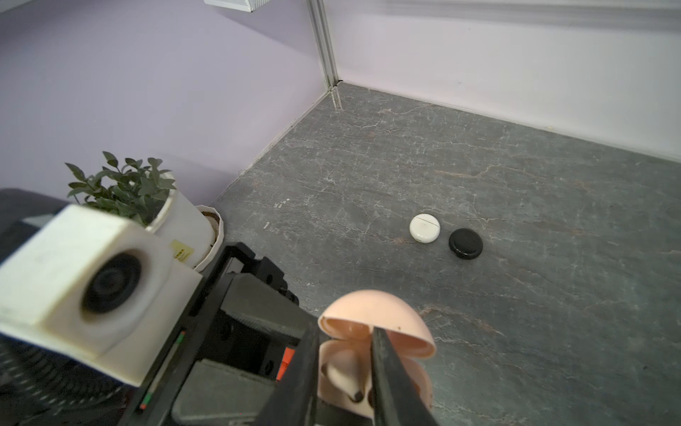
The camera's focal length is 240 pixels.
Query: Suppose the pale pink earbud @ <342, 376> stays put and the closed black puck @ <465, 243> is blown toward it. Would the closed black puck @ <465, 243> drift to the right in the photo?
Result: No.
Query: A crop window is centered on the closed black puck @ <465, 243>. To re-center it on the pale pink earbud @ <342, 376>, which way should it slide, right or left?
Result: Left.
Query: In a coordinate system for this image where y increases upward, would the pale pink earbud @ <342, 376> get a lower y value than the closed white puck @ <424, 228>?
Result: Yes.
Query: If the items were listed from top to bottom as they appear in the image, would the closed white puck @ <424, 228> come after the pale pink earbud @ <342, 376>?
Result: No.
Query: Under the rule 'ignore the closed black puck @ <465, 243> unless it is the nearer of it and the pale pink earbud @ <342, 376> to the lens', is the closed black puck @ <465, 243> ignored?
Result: Yes.
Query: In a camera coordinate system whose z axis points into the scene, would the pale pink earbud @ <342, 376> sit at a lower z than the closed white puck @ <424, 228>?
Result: Yes.
